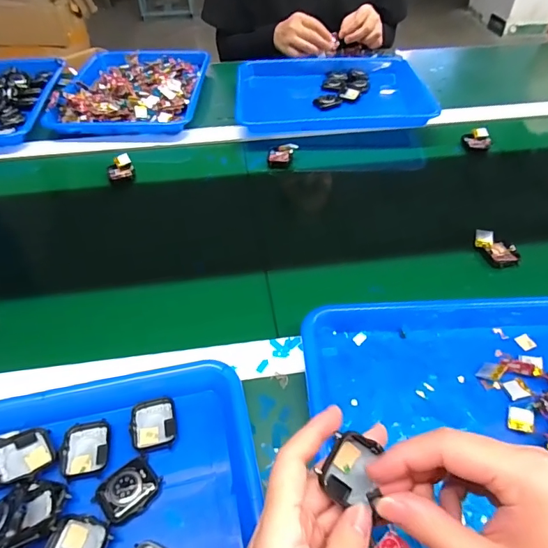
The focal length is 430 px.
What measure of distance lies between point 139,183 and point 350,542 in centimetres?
53.8

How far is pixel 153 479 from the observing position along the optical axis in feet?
1.10

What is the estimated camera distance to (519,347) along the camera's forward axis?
0.43 metres

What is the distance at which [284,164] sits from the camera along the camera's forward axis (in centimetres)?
64.7

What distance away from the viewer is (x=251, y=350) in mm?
430

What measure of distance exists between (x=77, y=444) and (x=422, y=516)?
279mm

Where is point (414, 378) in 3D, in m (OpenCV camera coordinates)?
(0.132, 0.098, 0.400)

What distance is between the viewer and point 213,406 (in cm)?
37.8

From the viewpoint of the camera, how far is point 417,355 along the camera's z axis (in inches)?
16.41

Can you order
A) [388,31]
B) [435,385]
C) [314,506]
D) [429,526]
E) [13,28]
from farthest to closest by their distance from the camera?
1. [13,28]
2. [388,31]
3. [435,385]
4. [314,506]
5. [429,526]

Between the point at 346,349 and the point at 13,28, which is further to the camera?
the point at 13,28

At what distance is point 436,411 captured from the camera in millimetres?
375

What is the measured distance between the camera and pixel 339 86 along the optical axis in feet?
2.50

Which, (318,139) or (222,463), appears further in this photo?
(318,139)

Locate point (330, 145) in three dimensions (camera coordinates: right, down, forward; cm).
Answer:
(9.4, -21.6, 71.5)

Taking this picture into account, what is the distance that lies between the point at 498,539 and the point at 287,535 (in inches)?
3.85

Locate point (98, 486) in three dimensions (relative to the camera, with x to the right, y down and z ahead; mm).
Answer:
(-137, 166, 333)

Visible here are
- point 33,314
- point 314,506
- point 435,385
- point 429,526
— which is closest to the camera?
point 429,526

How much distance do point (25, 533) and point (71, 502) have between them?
35 millimetres

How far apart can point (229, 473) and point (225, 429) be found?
0.114ft

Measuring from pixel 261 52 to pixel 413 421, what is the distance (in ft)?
3.04

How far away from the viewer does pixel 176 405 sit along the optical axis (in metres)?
0.38

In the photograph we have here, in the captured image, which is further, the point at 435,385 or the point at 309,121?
the point at 309,121
